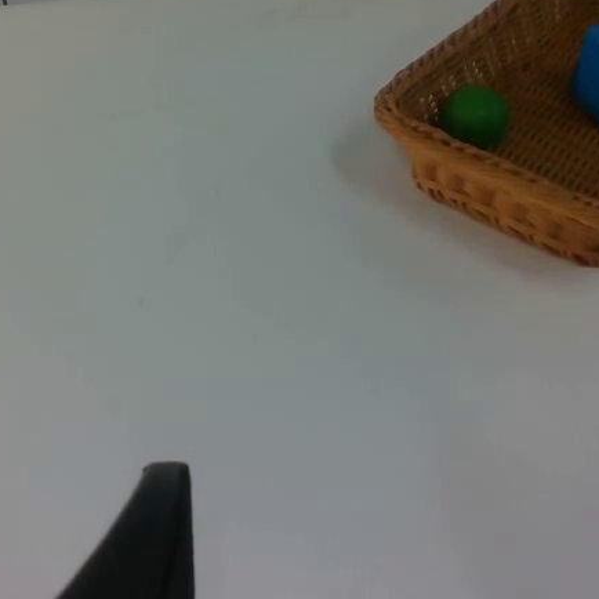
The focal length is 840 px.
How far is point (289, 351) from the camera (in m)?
0.482
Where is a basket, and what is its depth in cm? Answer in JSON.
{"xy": [498, 193], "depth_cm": 49.5}
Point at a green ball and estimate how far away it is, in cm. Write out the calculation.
Pixel: (474, 113)
Opposite edges: (444, 98), (506, 129)
Span in the image = sqrt((506 - 444)^2 + (129 - 98)^2) = 69 px
Physical span: about 4.4 cm
Depth = focal length * physical span / span in the image = 840 * 4.4 / 69 = 53.6 cm
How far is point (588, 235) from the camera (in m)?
0.482
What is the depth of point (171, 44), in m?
0.687
